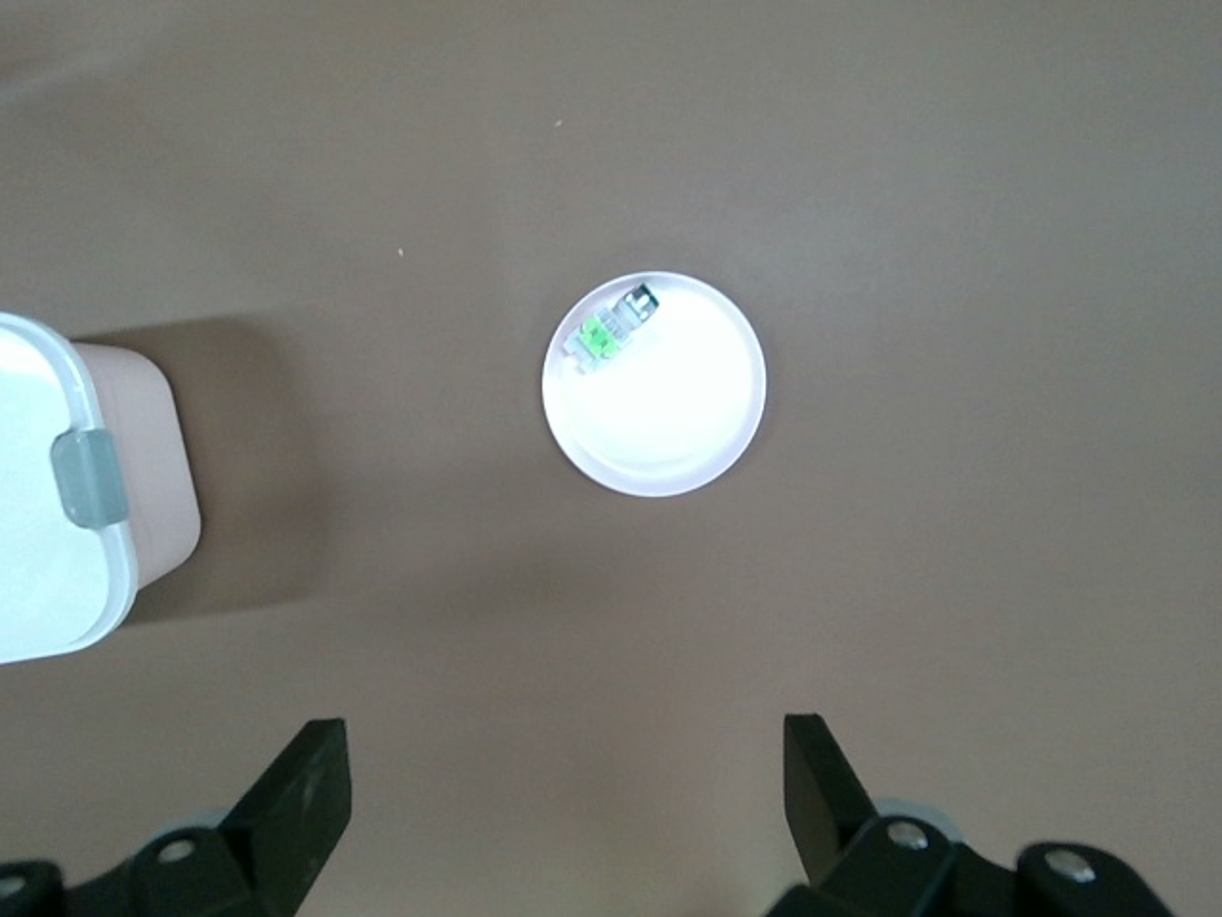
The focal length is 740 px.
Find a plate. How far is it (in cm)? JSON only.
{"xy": [669, 411], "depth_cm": 62.9}
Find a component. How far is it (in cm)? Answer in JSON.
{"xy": [615, 327], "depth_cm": 59.4}
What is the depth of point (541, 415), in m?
0.63
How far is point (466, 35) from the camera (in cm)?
59.1
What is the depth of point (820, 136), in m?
0.59
